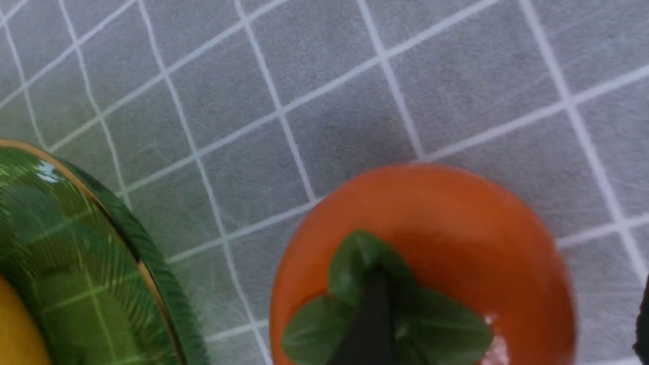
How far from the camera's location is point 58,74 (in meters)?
0.263

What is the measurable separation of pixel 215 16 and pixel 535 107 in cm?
13.8

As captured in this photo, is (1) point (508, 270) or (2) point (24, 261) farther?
(2) point (24, 261)

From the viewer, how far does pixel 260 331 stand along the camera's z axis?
214 mm

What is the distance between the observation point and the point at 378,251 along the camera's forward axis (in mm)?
111

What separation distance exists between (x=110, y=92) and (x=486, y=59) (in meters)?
0.183

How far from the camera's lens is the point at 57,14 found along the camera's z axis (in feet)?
0.841

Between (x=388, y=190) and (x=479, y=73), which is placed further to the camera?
(x=479, y=73)

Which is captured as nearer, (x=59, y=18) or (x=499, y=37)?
(x=499, y=37)

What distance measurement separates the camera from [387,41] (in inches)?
7.06

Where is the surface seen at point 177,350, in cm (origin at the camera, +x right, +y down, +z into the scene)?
(-5.4, 6.2, 17.9)

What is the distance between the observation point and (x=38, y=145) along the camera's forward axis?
0.278 metres

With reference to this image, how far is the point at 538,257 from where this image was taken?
11.2 centimetres

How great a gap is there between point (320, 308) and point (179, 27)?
0.535 ft

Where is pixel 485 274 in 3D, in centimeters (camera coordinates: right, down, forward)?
(3.6, 2.1, 10.8)

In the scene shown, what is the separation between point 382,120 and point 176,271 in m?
0.127

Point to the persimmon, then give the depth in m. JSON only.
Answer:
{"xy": [447, 229], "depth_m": 0.111}

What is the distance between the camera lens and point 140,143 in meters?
0.241
